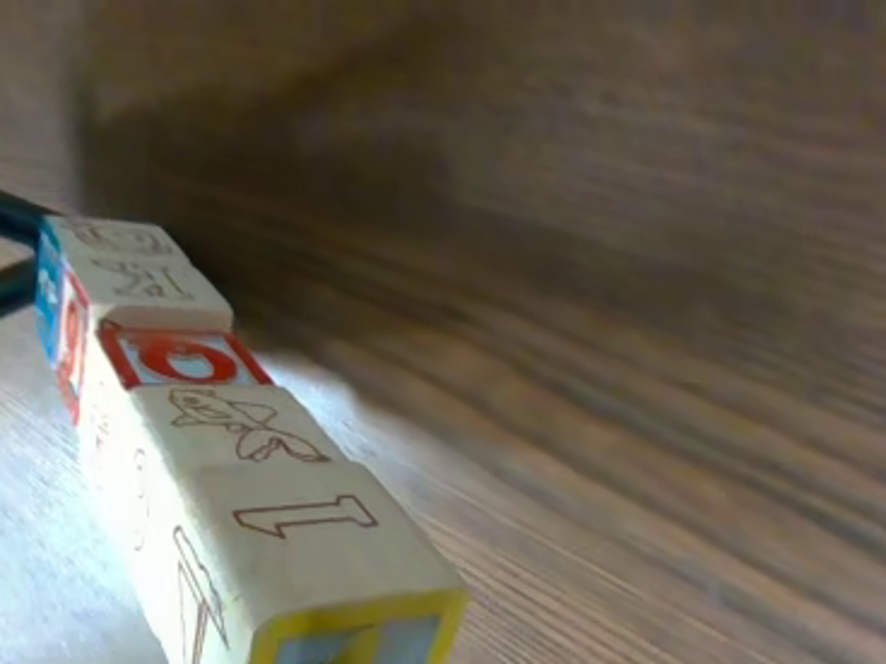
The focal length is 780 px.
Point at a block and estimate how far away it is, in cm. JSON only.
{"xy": [294, 578], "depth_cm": 9.3}
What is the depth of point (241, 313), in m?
0.196
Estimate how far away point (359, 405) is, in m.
0.177
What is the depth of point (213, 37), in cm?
18.4
